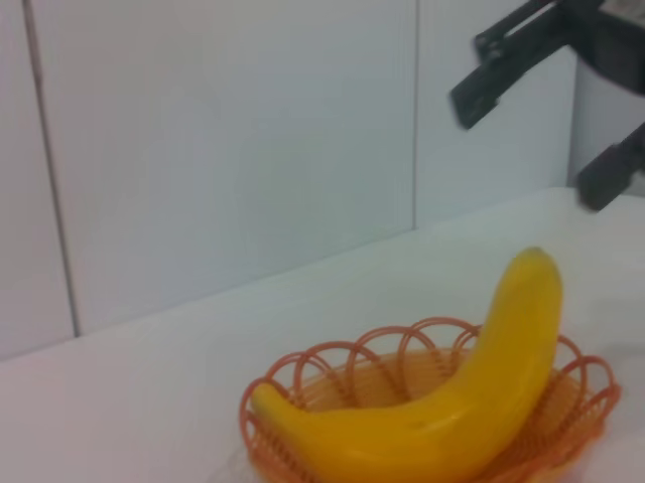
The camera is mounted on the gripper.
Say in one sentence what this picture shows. A yellow banana, possibly a toy one, lies in an orange woven basket on a white surface, with dark gripper fingers at the upper right.
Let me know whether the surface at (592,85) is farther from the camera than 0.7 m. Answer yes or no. Yes
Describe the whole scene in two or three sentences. A yellow banana rests in a small orange basket with a looped rim, standing on a white surface. Behind it is a plain pale wall made of panels with visible seams. Blurry dark gripper fingers reach in from the upper right.
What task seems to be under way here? Picking up or placing a banana
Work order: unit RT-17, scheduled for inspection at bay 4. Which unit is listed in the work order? RT-17
